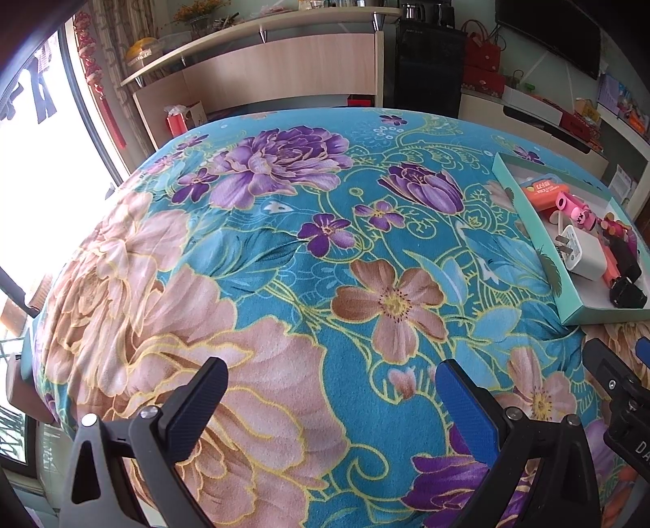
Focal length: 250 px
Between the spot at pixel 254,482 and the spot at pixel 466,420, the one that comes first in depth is the spot at pixel 466,420.
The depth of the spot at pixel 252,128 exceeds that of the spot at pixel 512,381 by 9 in.
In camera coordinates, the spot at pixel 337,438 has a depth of 5 in.
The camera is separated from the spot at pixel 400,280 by 7 in.
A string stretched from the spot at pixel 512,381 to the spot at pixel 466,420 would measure 3 in.
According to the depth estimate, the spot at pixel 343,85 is 42 in from the camera.
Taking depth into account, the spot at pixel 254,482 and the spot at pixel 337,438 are 2 in apart.
